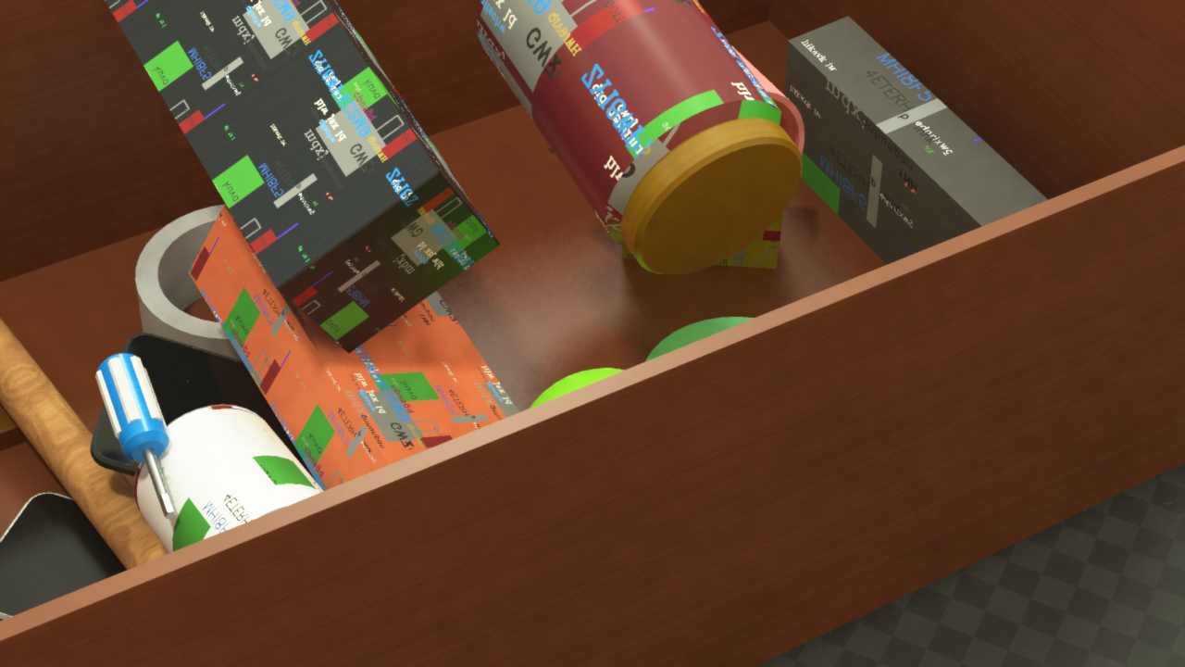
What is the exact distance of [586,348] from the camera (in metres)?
1.12

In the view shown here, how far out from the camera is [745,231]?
37.08 inches

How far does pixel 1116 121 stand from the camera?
107.2cm

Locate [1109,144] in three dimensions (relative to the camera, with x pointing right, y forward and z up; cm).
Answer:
(25.3, 108.2, 9.3)

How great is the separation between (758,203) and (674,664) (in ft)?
0.66

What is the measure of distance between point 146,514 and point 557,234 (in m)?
0.33

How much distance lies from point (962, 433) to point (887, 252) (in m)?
0.23

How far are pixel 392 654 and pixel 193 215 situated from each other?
0.35 metres

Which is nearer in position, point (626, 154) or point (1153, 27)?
point (626, 154)

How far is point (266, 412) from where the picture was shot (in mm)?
1003

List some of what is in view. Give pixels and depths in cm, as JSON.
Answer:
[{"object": "screwdriver", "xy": [136, 417], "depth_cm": 91.5}]

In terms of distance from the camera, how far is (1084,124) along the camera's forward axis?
109.4cm

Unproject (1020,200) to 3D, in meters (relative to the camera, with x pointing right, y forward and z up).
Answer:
(0.210, 1.088, 0.065)

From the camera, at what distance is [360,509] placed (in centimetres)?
76.8

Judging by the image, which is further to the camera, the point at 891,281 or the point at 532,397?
the point at 532,397

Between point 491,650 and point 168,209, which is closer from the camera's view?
point 491,650

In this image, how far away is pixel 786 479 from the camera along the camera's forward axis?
902mm

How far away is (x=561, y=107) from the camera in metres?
0.92
